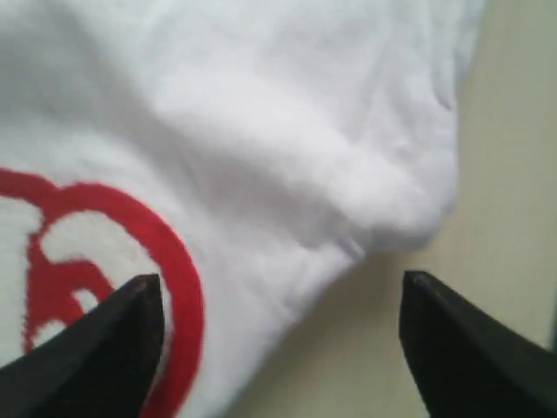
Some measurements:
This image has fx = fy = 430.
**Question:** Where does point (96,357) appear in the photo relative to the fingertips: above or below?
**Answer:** below

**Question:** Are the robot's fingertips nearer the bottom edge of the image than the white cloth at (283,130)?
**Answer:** yes

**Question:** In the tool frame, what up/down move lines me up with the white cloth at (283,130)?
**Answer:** up by 4.3 cm

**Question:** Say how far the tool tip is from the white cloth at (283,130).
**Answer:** 5.2 cm

